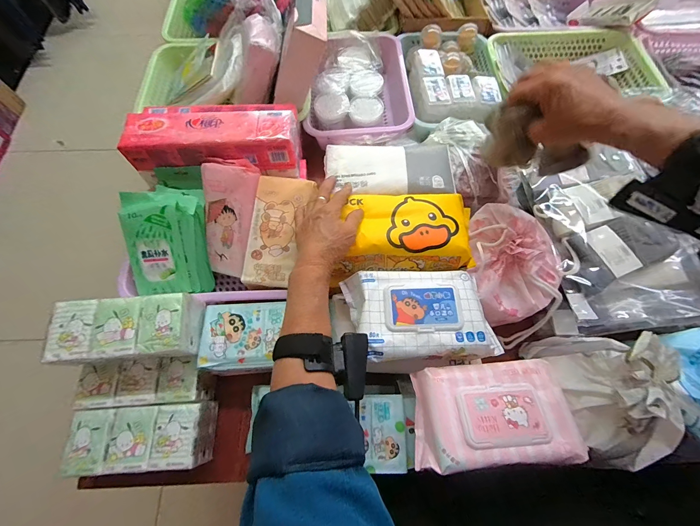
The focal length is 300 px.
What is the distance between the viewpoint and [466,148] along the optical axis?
51.3 centimetres

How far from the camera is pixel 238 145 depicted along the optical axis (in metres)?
0.471

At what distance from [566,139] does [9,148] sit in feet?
6.934

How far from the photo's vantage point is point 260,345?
1.355 feet

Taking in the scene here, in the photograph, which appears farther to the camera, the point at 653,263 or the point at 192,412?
the point at 653,263

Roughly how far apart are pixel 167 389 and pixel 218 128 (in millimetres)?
392

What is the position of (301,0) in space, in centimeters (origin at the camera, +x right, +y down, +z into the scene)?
(-8.2, -44.1, 50.1)

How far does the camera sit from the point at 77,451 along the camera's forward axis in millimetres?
371

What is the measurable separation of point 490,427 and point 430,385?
0.073 m

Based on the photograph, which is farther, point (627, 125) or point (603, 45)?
point (603, 45)

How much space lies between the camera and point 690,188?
26.4 centimetres

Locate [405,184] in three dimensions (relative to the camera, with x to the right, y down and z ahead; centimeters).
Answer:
(8.2, -11.7, 44.4)

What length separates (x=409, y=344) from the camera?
359 millimetres

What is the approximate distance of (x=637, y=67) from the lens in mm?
682

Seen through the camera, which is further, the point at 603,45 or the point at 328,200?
the point at 603,45

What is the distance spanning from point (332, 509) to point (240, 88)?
659 millimetres

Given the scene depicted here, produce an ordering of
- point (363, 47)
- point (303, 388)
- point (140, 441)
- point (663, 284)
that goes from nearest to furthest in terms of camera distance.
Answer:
1. point (303, 388)
2. point (140, 441)
3. point (663, 284)
4. point (363, 47)

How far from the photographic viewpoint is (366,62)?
0.645 m

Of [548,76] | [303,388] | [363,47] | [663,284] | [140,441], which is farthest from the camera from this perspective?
[363,47]

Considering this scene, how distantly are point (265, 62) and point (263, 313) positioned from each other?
1.518 ft

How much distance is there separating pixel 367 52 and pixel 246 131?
37.5cm

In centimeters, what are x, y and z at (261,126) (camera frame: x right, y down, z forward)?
(-14.2, -21.8, 47.6)

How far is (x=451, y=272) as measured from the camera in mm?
398
